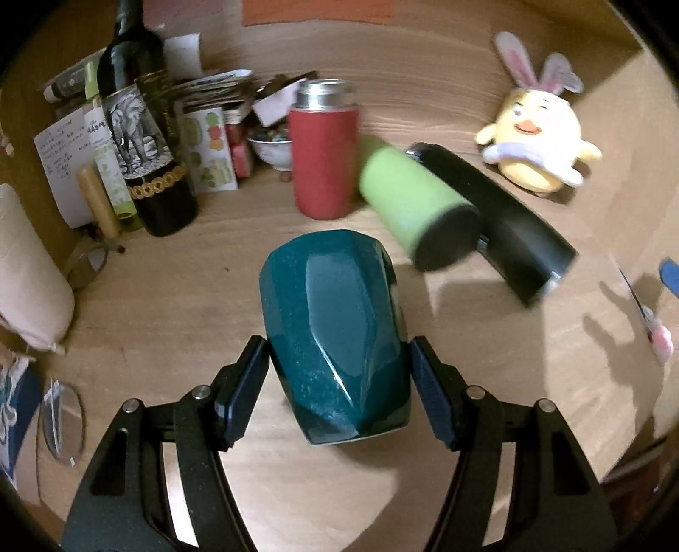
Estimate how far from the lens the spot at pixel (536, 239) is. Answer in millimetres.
About 156 mm.
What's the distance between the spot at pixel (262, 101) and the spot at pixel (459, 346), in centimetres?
Close to 32.3 cm.
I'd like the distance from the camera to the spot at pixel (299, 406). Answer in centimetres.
I'd estimate 9.2 cm.
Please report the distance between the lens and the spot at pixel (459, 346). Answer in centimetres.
The depth is 16.0 cm.
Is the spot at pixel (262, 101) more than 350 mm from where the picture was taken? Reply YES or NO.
NO
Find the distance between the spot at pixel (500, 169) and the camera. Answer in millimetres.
Somewhere near 377 mm.
